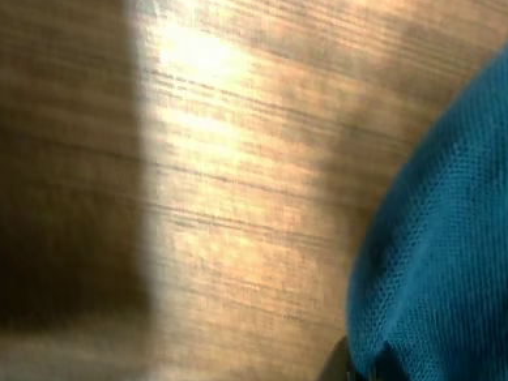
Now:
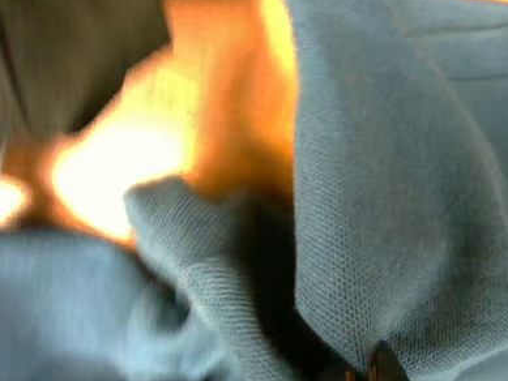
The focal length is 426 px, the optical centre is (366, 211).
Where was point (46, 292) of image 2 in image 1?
out of view
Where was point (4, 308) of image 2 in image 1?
out of view
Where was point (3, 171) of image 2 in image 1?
out of view
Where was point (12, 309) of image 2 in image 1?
out of view
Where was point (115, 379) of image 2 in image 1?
out of view
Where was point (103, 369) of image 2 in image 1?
out of view
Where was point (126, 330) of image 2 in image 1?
out of view
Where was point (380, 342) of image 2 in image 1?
on the gripper
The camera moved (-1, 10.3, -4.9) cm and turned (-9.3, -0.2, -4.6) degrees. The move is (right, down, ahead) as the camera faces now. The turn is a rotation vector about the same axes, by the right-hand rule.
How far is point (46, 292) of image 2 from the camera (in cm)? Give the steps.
Same point in image 1: out of view, so can't triangulate
Depth ~ 17.8 cm
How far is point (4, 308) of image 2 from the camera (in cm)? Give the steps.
Same point in image 1: out of view, so can't triangulate
Depth ~ 17.4 cm
